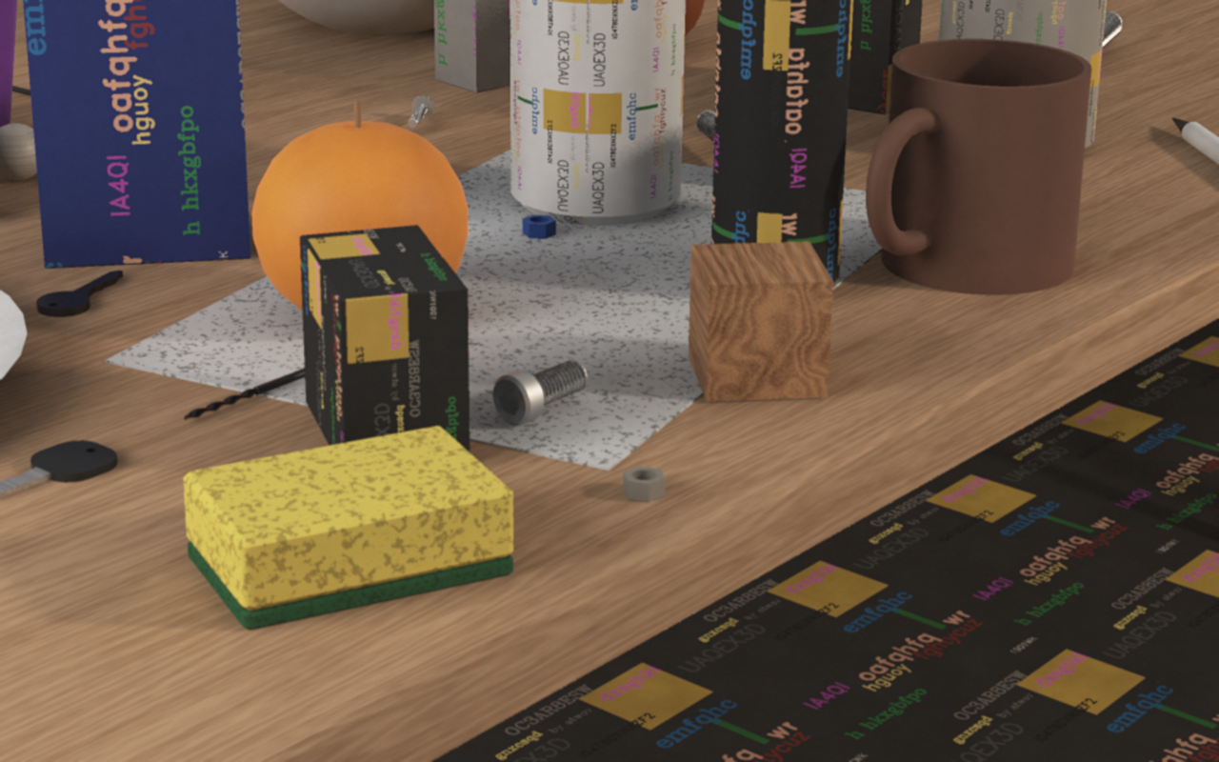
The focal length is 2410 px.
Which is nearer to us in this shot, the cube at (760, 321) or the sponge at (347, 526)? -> The sponge
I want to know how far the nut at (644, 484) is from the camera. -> 31.3 inches
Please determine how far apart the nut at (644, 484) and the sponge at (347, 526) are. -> 4.8 inches
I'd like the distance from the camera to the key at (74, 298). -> 37.8 inches
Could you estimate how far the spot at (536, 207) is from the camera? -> 41.9 inches
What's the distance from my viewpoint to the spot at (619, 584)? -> 29.4 inches
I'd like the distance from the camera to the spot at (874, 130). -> 47.6 inches
